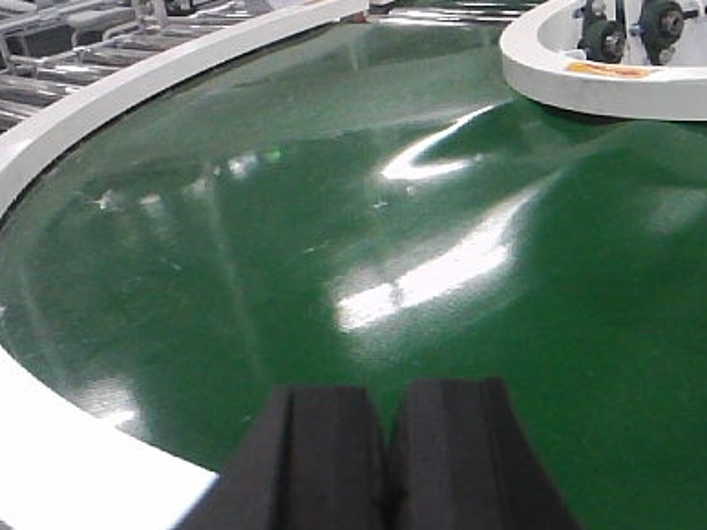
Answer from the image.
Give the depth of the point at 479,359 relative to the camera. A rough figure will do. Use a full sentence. The camera is separated from the point at 479,359 by 45 cm.
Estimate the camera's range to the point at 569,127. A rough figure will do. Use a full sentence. The point at 569,127 has a depth from the camera of 74 cm.
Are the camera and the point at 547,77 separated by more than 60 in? No.
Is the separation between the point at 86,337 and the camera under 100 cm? Yes.
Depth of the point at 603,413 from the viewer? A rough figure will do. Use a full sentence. The distance from the camera to the point at 603,413 is 39 cm.
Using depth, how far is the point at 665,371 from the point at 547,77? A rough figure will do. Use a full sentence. The point at 665,371 and the point at 547,77 sit about 42 cm from each other.
